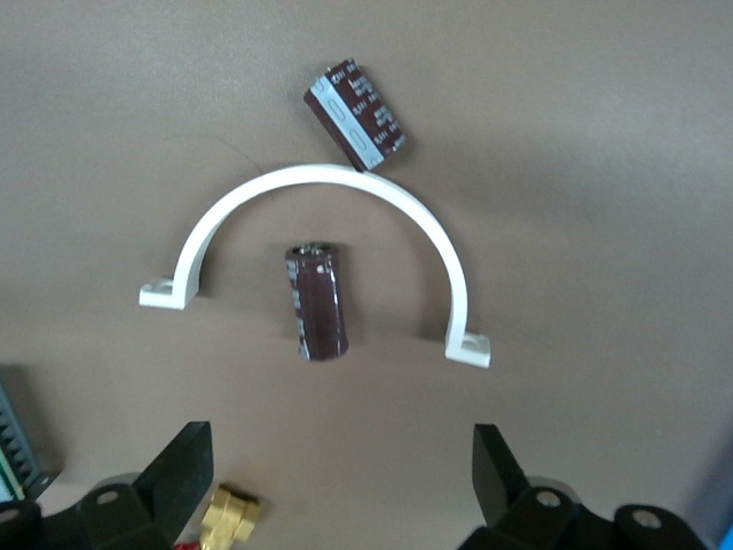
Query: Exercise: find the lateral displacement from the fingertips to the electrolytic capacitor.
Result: 1.7 cm left
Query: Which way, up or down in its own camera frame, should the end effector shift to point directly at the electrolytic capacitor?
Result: up
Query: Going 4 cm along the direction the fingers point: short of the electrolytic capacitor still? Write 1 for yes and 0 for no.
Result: 1
